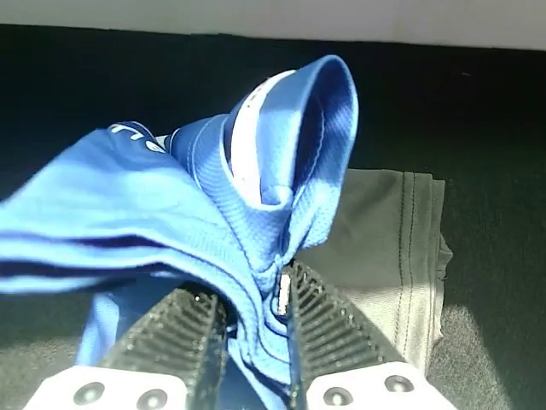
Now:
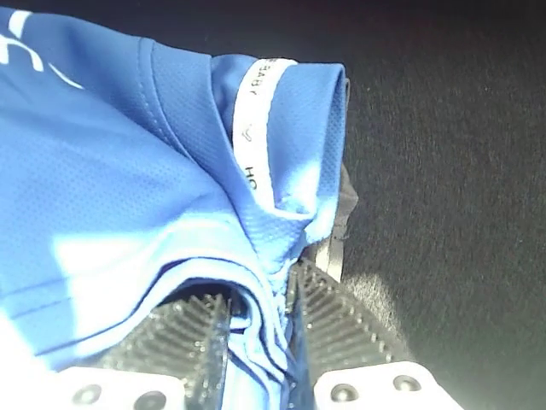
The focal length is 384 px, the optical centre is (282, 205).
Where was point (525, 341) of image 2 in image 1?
out of view
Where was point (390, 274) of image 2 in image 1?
[474, 305]
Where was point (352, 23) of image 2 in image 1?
[437, 131]
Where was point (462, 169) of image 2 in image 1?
[524, 231]
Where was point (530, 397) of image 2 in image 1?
out of view
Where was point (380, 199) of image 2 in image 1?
[464, 252]
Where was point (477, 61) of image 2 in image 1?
[530, 151]
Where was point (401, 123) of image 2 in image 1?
[476, 198]
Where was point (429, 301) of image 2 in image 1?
[504, 326]
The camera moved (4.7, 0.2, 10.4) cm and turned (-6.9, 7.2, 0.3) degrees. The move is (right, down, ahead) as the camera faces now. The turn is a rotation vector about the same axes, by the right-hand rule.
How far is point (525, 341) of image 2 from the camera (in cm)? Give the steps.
Same point in image 1: out of view, so can't triangulate
Depth ~ 20.5 cm
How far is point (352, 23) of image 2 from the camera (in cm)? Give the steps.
Same point in image 1: (437, 131)
Lens distortion: small
Without the rotation = (437, 131) rotated by (6.9, -7.2, -0.3) degrees = (387, 85)
Disparity in y = 85 - 23 = 62 px
Pixels from centre = 85 - 205 = -120 px
Depth = (focal length * move down - pixels from centre * move ahead) / disparity = (384 * 0.2 - (-120) * 10.4) / 62 = (76.8 - (-1248)) / 62 = 1324.8 / 62 = 21.4 cm
